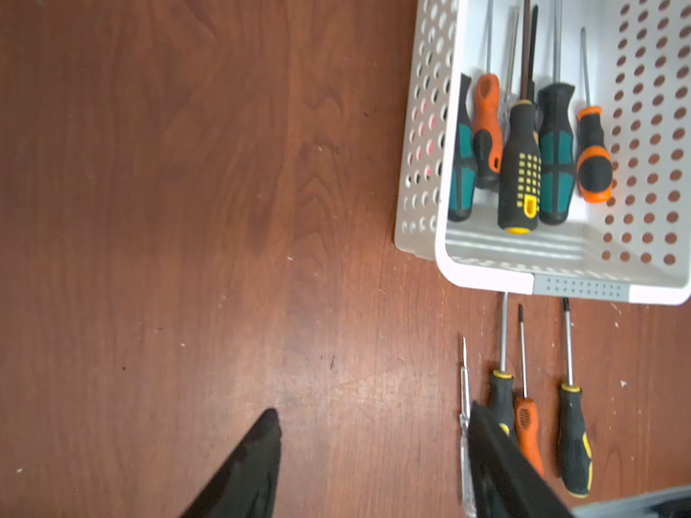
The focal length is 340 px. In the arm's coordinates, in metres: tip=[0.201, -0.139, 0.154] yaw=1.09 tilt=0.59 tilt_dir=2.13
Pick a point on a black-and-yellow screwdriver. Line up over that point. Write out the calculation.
Black-and-yellow screwdriver: at (575, 454)
Where the gripper would land: (306, 316)
Gap right in the picture ≈ 0.225 m
Gap up in the picture ≈ -0.123 m
Picture right, in the arm's axes = (cos(yaw), sin(yaw)) = (cos(1.09), sin(1.09)) = (0.462, 0.887)
Picture up, in the arm's axes = (-sin(yaw), cos(yaw)) = (-0.887, 0.462)
Move = gap right × picture right + gap up × picture up = 0.225 × (0.462, 0.887) + (-0.123) × (-0.887, 0.462) = (0.213, 0.143) m
Goal = tip + move = (0.201, -0.139) + (0.213, 0.143) = (0.414, 0.004) m
Length of the move = √(0.213² + 0.143²) = 0.257 m
Lined up already (within 0.02 m)? 0.257 ≥ 0.02, so no
